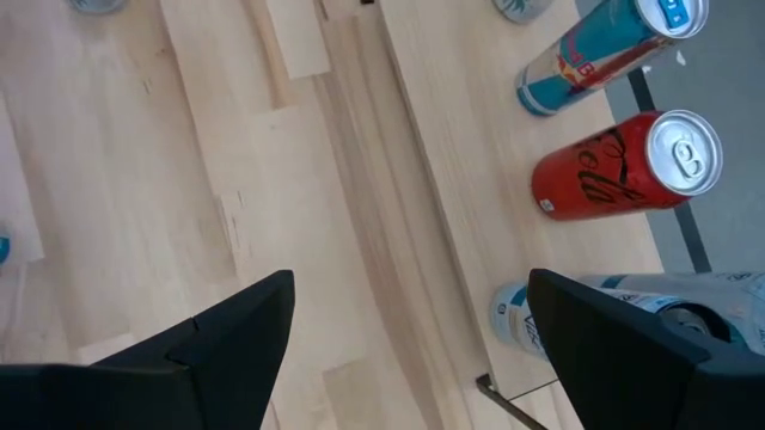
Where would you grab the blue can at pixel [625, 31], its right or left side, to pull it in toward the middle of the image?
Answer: Left
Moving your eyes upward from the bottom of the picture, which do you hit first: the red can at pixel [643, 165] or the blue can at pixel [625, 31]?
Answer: The red can
